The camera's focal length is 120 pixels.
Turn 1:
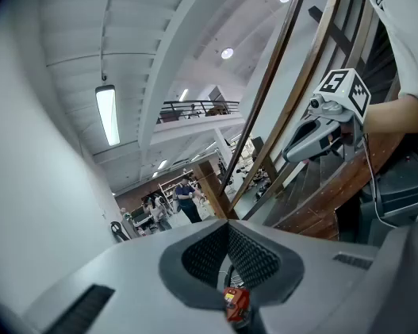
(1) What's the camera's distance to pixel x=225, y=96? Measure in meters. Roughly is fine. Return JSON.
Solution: {"result_m": 5.3}
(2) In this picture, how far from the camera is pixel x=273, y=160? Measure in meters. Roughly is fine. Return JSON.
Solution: {"result_m": 2.0}
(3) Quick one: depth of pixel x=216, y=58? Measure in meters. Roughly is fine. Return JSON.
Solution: {"result_m": 3.8}
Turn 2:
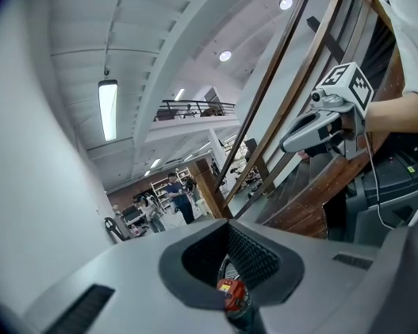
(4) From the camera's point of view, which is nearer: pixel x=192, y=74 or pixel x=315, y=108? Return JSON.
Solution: {"result": "pixel x=315, y=108"}
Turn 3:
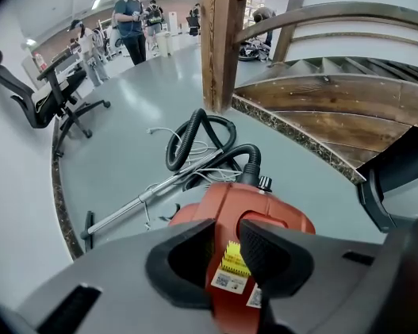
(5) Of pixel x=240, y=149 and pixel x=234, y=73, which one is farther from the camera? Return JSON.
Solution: {"result": "pixel x=234, y=73"}
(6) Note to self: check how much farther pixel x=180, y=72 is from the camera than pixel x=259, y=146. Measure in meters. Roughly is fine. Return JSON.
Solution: {"result_m": 0.5}
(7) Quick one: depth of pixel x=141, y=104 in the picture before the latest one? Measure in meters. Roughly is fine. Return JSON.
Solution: {"result_m": 1.7}
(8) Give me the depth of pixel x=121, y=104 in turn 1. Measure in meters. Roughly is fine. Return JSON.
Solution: {"result_m": 1.5}
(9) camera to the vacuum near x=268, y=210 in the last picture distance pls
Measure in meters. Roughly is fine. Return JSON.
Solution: {"result_m": 0.1}
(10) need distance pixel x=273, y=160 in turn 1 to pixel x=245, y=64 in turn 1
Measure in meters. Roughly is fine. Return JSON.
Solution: {"result_m": 5.6}
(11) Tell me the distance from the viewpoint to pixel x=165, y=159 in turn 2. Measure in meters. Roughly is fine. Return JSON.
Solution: {"result_m": 5.9}
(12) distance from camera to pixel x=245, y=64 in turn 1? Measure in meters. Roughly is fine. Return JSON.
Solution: {"result_m": 4.5}
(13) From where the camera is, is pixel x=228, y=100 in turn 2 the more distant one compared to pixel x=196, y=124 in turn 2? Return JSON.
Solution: {"result": true}
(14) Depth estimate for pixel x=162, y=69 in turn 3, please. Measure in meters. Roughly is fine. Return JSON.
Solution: {"result_m": 1.3}
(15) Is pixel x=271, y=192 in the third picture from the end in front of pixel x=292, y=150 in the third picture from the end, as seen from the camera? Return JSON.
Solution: {"result": false}
